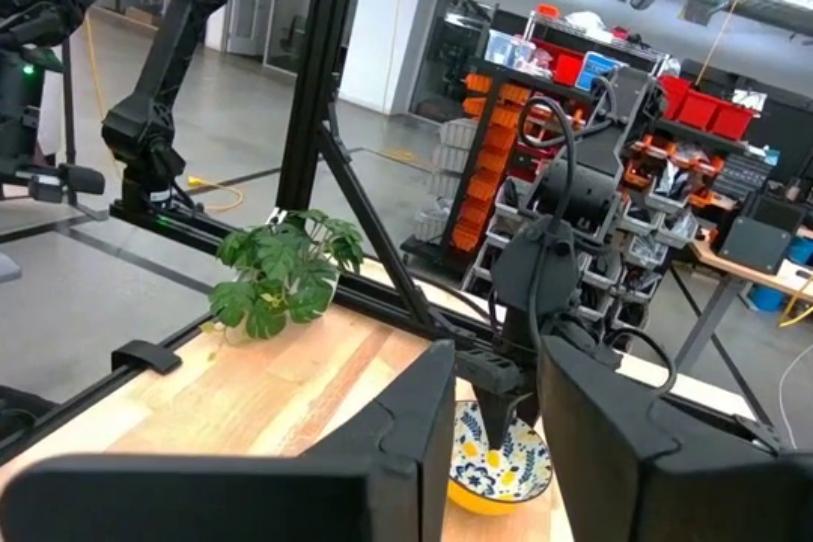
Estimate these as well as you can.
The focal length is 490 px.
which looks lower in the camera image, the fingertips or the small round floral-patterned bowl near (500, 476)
the small round floral-patterned bowl near (500, 476)
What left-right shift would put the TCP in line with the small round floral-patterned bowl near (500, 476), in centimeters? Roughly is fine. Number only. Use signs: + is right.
4
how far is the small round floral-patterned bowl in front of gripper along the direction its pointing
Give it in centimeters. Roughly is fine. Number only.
26
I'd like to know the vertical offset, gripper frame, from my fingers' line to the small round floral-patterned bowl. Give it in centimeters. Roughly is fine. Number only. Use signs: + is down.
27
